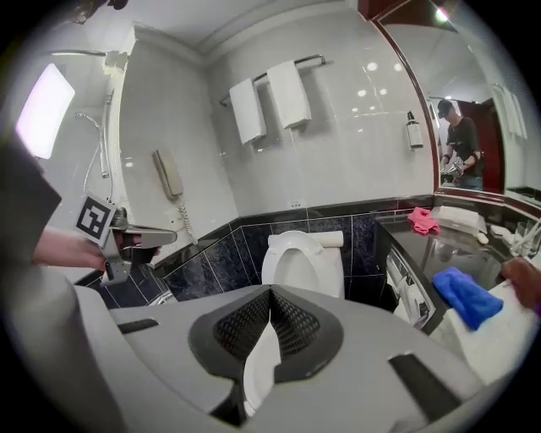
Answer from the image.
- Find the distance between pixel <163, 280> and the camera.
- about 387mm
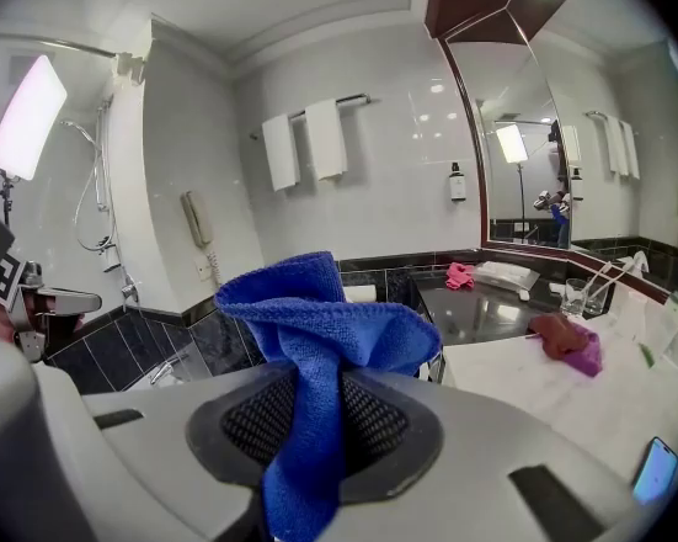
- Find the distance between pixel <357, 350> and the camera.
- about 93mm
